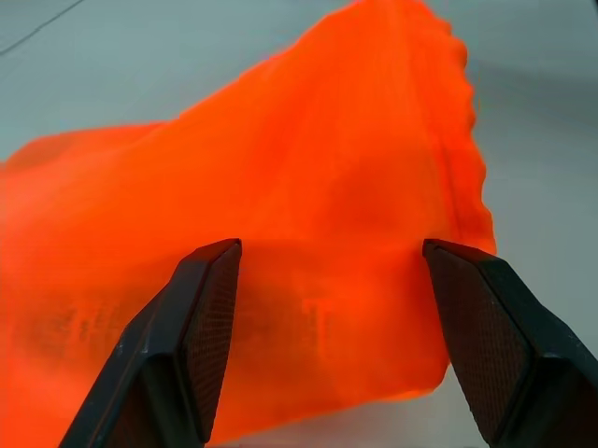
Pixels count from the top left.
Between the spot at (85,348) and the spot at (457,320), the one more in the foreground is the spot at (457,320).
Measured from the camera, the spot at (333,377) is 0.095 m away.
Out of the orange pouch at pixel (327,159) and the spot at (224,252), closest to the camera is the spot at (224,252).
